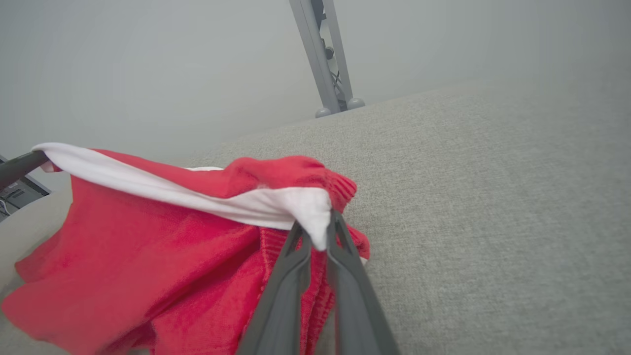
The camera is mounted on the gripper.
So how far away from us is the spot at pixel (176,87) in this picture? It's about 539 millimetres away.
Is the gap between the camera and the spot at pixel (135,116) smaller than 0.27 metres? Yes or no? No
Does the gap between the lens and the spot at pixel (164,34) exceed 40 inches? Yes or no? No
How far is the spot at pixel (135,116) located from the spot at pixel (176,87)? Somewhere around 152 millimetres.
